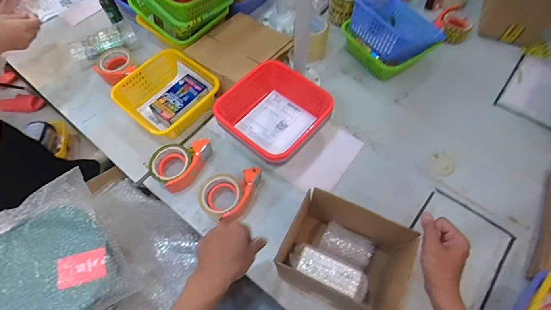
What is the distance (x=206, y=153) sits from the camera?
30.42 inches

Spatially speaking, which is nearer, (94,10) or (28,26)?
(28,26)

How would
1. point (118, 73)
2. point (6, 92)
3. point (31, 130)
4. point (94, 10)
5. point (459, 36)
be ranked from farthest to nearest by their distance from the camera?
point (6, 92), point (31, 130), point (94, 10), point (459, 36), point (118, 73)

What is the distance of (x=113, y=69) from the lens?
0.895m

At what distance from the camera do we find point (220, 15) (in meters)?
0.928

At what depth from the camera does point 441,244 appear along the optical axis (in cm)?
46.8

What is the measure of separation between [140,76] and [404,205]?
792 millimetres

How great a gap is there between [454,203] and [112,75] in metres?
0.958

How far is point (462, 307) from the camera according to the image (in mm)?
428

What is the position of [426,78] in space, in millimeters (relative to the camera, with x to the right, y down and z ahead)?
(453, -230, 918)

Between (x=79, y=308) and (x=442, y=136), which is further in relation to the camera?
(x=442, y=136)

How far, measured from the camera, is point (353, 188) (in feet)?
2.627

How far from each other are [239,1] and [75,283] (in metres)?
0.858

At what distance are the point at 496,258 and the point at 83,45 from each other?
3.997ft

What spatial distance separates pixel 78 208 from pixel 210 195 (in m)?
0.286

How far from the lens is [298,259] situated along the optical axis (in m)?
0.581

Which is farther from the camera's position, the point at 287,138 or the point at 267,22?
the point at 267,22

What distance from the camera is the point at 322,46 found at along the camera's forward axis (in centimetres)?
90.4

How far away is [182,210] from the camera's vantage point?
2.376 ft

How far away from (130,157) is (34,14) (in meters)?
0.512

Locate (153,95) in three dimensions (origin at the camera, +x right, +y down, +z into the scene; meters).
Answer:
(-0.354, -0.172, 0.886)

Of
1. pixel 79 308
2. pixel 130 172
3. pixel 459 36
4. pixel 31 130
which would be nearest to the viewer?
pixel 79 308

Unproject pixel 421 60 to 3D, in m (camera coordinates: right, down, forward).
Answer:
(0.425, -0.275, 0.893)
